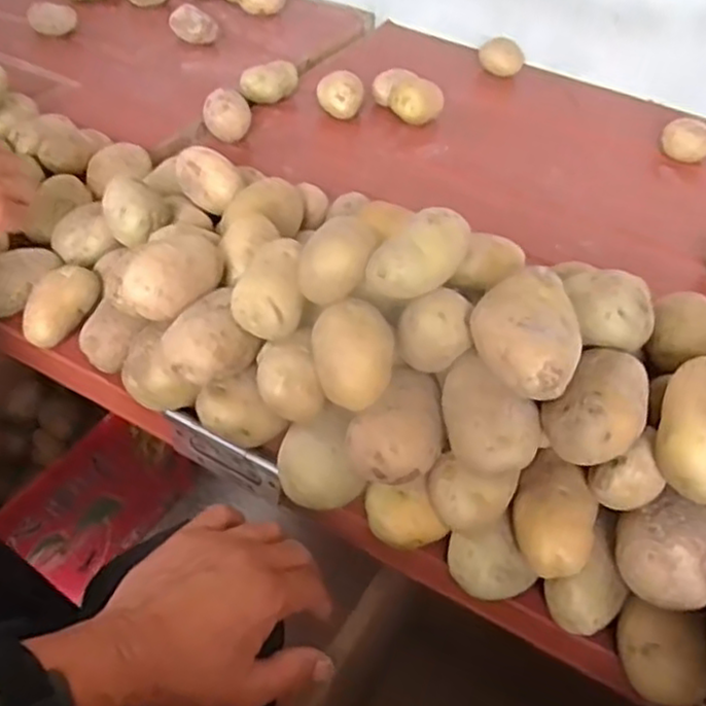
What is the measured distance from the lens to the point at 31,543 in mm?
706

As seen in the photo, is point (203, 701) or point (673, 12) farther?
point (673, 12)

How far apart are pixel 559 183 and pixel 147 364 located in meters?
0.506

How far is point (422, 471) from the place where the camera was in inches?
17.68

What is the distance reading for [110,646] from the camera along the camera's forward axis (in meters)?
0.356

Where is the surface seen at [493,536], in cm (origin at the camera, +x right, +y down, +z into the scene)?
(8.5, 11.1, 45.1)

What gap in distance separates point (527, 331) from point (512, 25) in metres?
0.771

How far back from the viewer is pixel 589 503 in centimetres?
43.2

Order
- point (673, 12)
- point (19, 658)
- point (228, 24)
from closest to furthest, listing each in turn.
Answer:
point (19, 658)
point (673, 12)
point (228, 24)

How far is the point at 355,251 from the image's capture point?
1.495 feet

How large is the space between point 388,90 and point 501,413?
589 mm

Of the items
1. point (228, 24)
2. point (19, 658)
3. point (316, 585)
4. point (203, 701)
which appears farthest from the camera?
point (228, 24)

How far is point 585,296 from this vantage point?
1.479ft

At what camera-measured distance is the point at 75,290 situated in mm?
584

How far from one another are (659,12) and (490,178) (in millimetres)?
372

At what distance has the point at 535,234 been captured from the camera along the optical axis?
0.731 meters

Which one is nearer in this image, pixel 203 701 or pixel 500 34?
pixel 203 701

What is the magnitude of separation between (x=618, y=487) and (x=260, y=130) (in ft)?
2.078

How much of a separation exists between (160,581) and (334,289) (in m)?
0.196

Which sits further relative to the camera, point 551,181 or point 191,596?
point 551,181

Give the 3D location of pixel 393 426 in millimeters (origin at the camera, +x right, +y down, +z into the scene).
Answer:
(24, 44, 445)

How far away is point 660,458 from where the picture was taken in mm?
390

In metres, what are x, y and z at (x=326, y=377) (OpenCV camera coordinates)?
(-0.016, 0.015, 0.454)
